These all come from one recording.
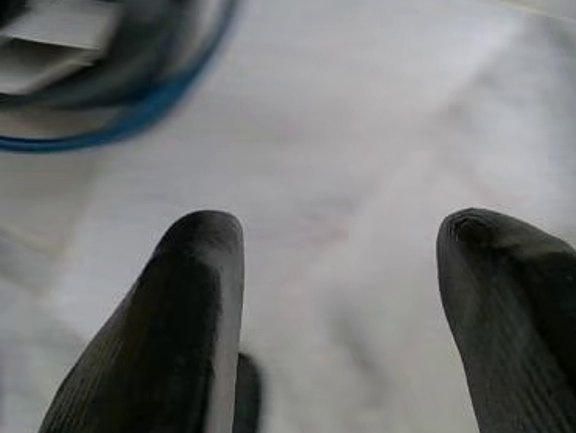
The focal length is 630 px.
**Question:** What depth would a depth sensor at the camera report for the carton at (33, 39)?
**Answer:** approx. 38.9 cm

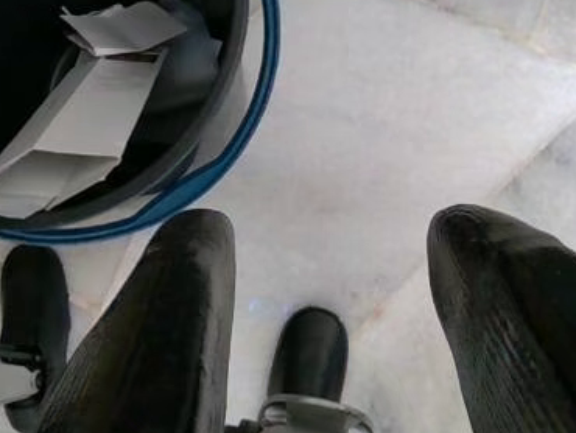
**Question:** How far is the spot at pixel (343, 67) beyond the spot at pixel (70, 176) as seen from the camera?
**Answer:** approx. 24.5 cm

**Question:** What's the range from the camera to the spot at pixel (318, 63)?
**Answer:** approx. 62.5 cm

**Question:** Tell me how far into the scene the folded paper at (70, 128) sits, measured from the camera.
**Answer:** approx. 41.2 cm

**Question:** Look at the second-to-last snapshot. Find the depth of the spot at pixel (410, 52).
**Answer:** approx. 65.3 cm

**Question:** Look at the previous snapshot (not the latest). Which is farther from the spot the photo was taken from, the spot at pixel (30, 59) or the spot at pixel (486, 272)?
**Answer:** the spot at pixel (30, 59)

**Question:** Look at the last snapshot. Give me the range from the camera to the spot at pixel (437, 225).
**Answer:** approx. 10.2 cm

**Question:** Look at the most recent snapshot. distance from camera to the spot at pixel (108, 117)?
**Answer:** approx. 43.4 cm

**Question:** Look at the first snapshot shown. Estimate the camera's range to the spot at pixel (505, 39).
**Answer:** approx. 66.0 cm

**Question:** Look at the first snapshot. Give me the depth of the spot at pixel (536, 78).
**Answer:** approx. 66.1 cm

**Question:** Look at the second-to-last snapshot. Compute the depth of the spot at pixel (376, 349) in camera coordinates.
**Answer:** approx. 63.9 cm

